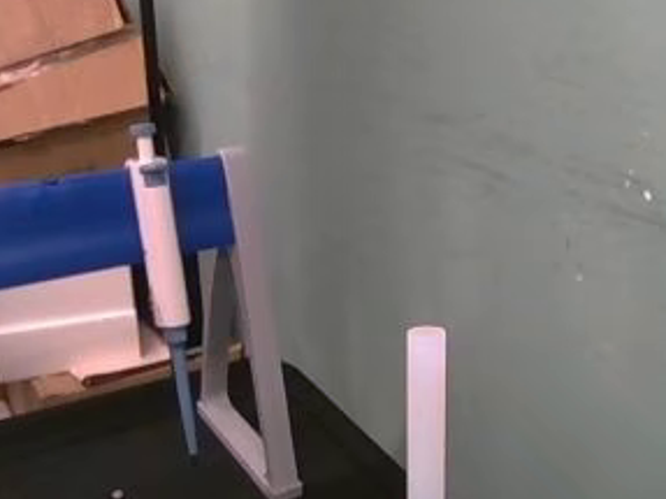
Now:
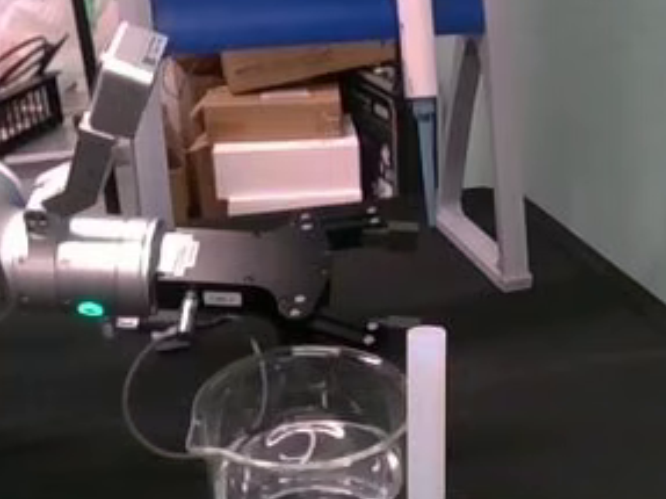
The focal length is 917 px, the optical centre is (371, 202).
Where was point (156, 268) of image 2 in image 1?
out of view
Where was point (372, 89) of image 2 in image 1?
hidden
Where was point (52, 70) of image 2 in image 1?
out of view
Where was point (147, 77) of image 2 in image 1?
out of view
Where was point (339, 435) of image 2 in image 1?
out of view
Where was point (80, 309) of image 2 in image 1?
out of view
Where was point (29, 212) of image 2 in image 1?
out of view
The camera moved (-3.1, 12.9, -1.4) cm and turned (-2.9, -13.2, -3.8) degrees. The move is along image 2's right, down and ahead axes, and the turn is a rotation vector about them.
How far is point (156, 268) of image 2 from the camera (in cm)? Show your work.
Match in image 1: out of view, so can't triangulate
Depth by eye ≈ 50.7 cm
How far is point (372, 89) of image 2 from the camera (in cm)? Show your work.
Match in image 1: hidden, so can't triangulate
Depth by eye ≈ 195.7 cm
